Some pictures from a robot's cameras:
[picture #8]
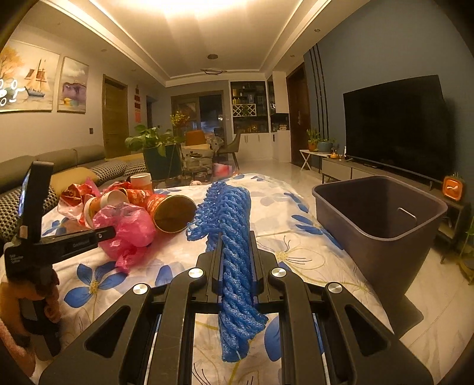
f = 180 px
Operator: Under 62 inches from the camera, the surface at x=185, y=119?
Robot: no
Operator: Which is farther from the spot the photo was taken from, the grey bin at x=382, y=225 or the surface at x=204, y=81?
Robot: the surface at x=204, y=81
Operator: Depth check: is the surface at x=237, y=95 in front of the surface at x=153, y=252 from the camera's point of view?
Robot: no
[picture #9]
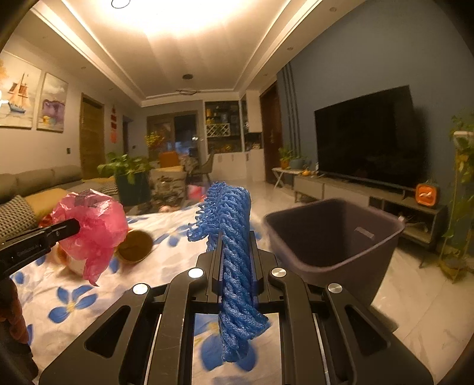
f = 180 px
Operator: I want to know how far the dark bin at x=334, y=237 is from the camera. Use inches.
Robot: about 16.6 inches
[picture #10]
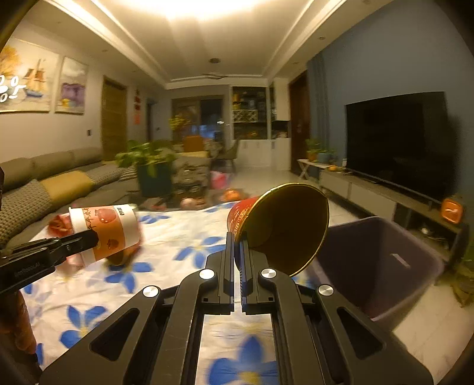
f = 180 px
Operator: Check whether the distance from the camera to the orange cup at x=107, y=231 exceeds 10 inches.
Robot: no
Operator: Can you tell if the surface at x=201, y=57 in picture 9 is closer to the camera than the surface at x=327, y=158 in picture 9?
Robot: no
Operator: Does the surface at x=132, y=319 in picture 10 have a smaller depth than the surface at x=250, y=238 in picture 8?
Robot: yes
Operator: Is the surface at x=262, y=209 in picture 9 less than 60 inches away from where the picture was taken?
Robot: no
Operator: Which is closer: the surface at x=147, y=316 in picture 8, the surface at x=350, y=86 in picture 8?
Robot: the surface at x=147, y=316 in picture 8
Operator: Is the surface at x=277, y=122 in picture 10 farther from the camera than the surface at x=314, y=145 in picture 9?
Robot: yes
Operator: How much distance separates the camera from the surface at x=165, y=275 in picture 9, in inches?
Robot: about 9.6 inches
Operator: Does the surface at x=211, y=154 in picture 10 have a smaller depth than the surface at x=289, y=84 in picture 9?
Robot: no
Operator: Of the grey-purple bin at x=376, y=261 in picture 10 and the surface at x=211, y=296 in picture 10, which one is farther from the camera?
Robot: the grey-purple bin at x=376, y=261 in picture 10
